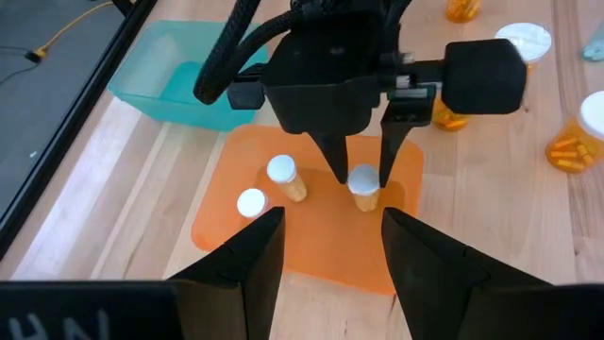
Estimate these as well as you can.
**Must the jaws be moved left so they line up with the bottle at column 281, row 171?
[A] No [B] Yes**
B

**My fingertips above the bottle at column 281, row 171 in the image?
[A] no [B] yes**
A

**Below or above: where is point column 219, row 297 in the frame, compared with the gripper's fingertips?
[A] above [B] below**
B

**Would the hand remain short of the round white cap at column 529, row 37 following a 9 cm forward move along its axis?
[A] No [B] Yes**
B

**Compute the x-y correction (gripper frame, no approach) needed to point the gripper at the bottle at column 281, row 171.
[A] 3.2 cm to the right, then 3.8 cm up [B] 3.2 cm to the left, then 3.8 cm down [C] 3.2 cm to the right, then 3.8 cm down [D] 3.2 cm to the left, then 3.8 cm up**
B

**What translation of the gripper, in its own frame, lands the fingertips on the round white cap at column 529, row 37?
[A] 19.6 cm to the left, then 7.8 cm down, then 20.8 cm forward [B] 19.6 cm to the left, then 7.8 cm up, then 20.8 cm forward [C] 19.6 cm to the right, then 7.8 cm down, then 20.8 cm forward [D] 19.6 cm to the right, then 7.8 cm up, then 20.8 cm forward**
D

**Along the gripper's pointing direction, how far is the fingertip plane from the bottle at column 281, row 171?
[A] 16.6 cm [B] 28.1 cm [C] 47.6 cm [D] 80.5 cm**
A

